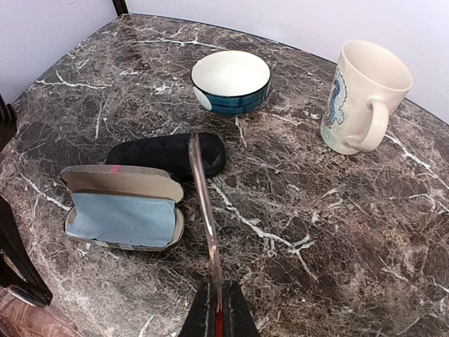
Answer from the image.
What does the bowl at <229, 78> measure across?
A. 51 millimetres
B. 104 millimetres
Answer:
B
For the pale blue cloth at <114, 219> and the bowl at <229, 78>, whose distance to the camera is larger?
A. the bowl
B. the pale blue cloth
Answer:
A
